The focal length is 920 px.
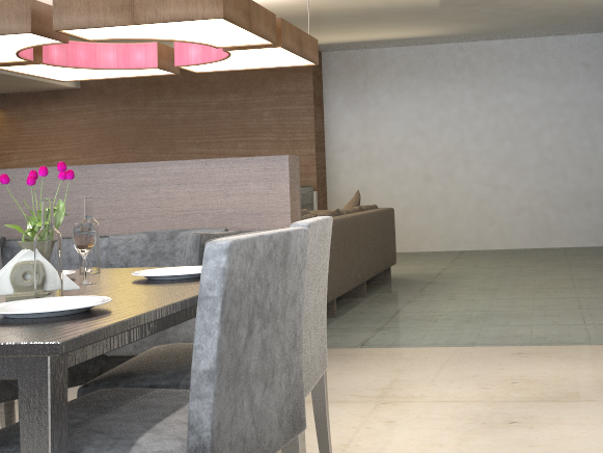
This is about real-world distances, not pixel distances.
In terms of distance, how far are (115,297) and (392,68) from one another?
9.52 m

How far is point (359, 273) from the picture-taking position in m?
6.51

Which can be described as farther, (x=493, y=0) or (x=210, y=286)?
(x=493, y=0)

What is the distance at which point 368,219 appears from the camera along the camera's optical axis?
22.7 ft

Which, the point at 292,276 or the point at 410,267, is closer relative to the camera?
the point at 292,276

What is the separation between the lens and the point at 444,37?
10.4 metres

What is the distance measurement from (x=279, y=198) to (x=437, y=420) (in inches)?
73.9

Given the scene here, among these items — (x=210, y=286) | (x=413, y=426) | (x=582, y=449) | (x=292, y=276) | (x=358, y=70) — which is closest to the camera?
(x=210, y=286)

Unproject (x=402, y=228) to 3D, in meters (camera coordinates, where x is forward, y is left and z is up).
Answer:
(11.12, -1.22, -0.02)

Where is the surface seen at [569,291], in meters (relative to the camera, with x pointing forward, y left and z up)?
(6.60, -1.94, -0.47)

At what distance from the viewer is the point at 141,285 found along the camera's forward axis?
6.85 feet

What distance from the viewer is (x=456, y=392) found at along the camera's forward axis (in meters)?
3.70

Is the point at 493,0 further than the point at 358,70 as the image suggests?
No

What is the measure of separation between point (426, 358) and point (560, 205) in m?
6.73

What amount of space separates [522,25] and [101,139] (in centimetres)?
532

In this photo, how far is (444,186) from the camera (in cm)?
1096

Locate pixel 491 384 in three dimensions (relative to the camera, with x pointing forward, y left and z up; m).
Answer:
(3.78, -0.78, -0.64)

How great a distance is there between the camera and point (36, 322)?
1556 millimetres

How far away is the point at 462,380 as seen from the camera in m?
3.89

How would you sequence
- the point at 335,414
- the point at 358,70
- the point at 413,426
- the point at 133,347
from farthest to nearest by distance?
the point at 358,70
the point at 133,347
the point at 335,414
the point at 413,426

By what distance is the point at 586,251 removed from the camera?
9855mm

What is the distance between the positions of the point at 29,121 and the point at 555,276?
7.14 m

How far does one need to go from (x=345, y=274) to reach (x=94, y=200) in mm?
1741
